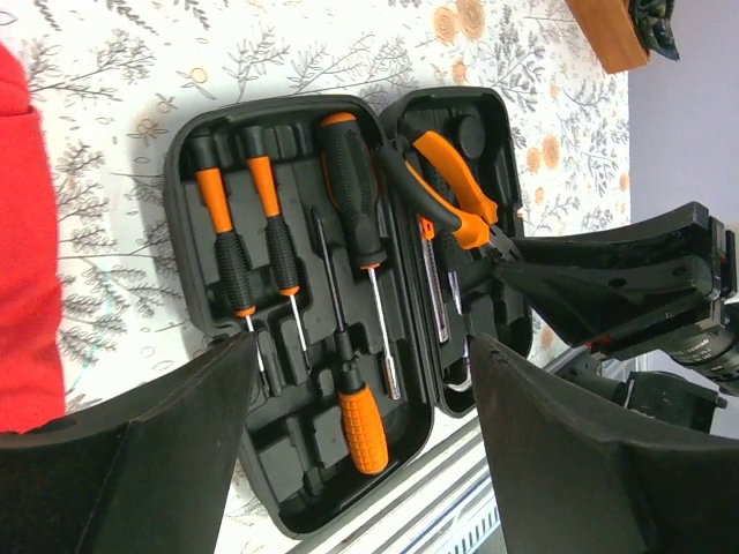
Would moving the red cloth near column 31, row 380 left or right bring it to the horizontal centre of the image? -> right
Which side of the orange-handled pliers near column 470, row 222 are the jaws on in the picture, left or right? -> left
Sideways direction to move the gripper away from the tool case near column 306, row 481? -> right
